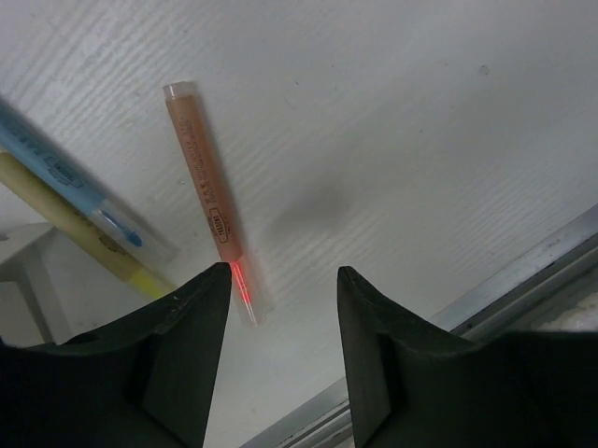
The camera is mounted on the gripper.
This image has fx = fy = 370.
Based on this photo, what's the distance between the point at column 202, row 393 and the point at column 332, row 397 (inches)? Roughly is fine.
6 in.
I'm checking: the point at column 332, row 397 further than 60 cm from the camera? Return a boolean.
False
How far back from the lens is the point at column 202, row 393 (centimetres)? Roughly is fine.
11 cm.
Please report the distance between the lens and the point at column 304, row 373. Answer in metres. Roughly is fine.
0.21 m.
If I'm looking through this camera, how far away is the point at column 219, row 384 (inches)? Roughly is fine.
8 in.
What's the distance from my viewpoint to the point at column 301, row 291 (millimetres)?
191 mm.
